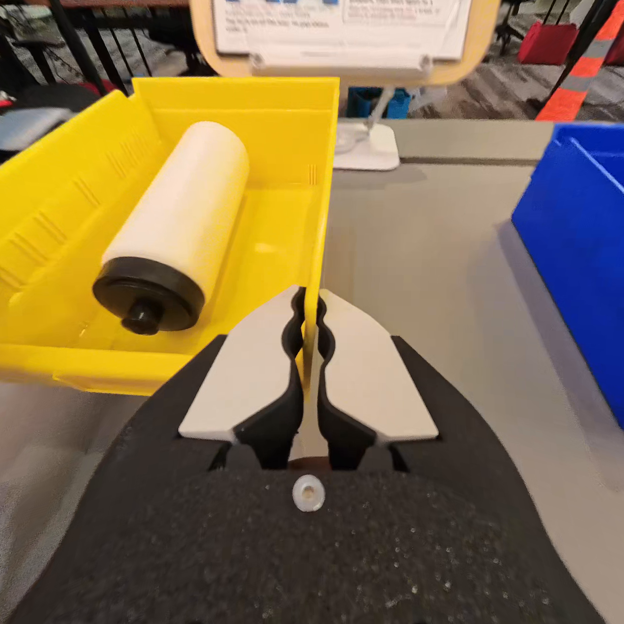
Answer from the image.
I'd like to know the distance between the surface at (101, 468) and the white stand seen at (364, 148).
[A] 2151 mm
[B] 1061 mm
[C] 524 mm
[C]
I'd like to know the distance between the orange cone seen at (580, 77) and the bottle seen at (182, 202).
[A] 2021 mm
[B] 4356 mm
[A]
I'd like to know the distance between the surface at (68, 227) and the blue bin seen at (580, 256).
[A] 227 mm
[B] 432 mm
[B]
I'd like to know the distance between the surface at (257, 441) and the grey table seen at (422, 270).
[A] 185 mm
[B] 278 mm
[B]
I'd like to know the distance between the surface at (560, 97) and the surface at (22, 591).
[A] 2222 mm
[B] 3846 mm
[A]
I'd like to know the distance between the surface at (263, 222) and the surface at (594, 488).
[A] 344 mm
[B] 180 mm
[A]
